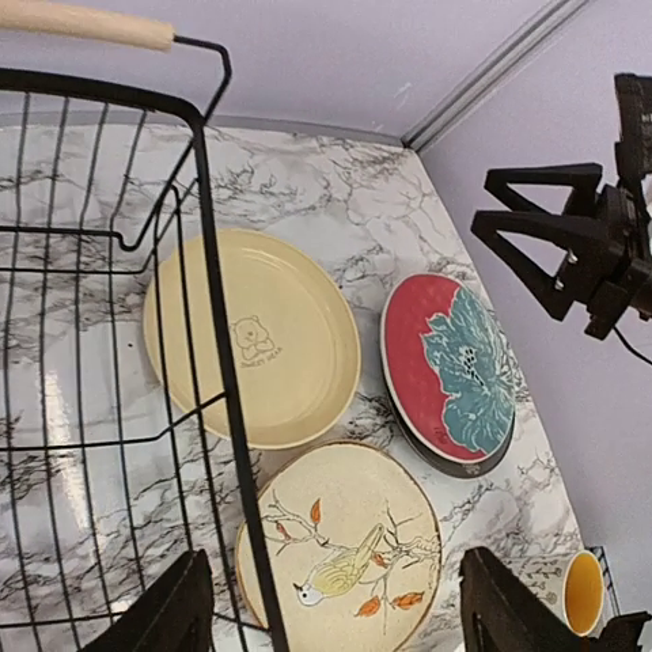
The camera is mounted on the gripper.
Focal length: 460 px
- sideways offset of the plate at pixel (294, 340) from fingertips: left: 3.7 cm
- end effector lateral offset to the dish rack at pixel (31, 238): left: 25.3 cm
- forward end effector travel left to the plate at pixel (294, 340): 31.9 cm
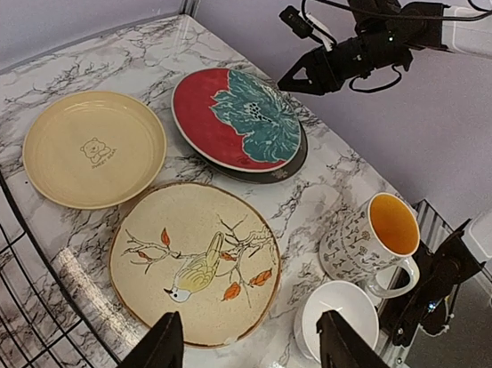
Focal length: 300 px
- sideways offset of the dish rack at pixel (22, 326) from fingertips: left: 24.3 cm
- end effector lateral offset to the red plate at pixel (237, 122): left: 1.9 cm
- forward end effector travel left to the red plate: 39.8 cm
